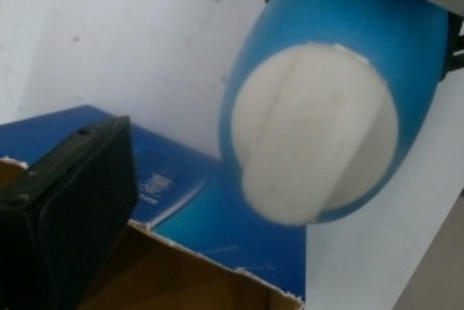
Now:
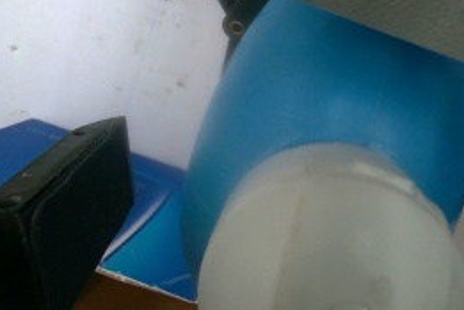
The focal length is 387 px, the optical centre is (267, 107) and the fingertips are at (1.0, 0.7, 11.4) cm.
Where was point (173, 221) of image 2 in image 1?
[213, 198]
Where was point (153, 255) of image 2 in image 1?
[198, 226]
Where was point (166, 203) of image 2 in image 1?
[207, 186]
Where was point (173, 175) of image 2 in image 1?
[213, 164]
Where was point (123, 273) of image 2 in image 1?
[171, 238]
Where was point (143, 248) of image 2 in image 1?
[188, 220]
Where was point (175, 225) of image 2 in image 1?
[215, 200]
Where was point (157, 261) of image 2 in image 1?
[201, 232]
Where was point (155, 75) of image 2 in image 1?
[201, 70]
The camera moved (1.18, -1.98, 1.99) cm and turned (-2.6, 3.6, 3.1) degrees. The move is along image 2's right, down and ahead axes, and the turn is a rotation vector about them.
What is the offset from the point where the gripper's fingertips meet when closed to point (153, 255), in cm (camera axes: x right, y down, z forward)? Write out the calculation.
Same point in image 1: (198, 226)
Lens distortion: small
With the camera's turn undone = (198, 226) rotated by (2.6, -3.6, -3.1) degrees = (180, 213)
Parallax in y = 213 - 255 = -42 px
Pixels from centre = 213 - 107 = 106 px
Depth = (focal length × move down - pixels from centre × move ahead) / parallax = (387 × (-1.98) - 106 × 1.99) / (-42) = (-766.26 - 210.94) / (-42) = -977.2 / (-42) = 23.3 cm
Right of the camera = (x - centre x) × depth / focal length = (153 - 267) × 23.3 / 387 = -6.9 cm
Down from the camera = (y - centre y) × depth / focal length = (255 - 107) × 23.3 / 387 = 8.9 cm
From the fingertips = (right, down, depth) - fingertips = (-6.9, 8.9, 23.3) - (1.0, 0.7, 11.4) = (-7.9, 8.2, 11.9) cm
Between the fingers? no
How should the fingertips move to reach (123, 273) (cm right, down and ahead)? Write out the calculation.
Same point in image 1: (171, 238)
Lens distortion: small
With the camera's turn undone = (171, 238) rotated by (2.6, -3.6, -3.1) degrees = (153, 226)
Parallax in y = 226 - 273 = -47 px
Pixels from centre = 226 - 107 = 119 px
Depth = (focal length × move down - pixels from centre × move ahead) / parallax = (387 × (-1.98) - 119 × 1.99) / (-47) = (-766.26 - 236.81) / (-47) = -1003.07 / (-47) = 21.3 cm
Right of the camera = (x - centre x) × depth / focal length = (123 - 267) × 21.3 / 387 = -7.9 cm
Down from the camera = (y - centre y) × depth / focal length = (273 - 107) × 21.3 / 387 = 9.1 cm
From the fingertips = (right, down, depth) - fingertips = (-7.9, 9.1, 21.3) - (1.0, 0.7, 11.4) = (-8.9, 8.4, 9.9) cm
Between the fingers? no
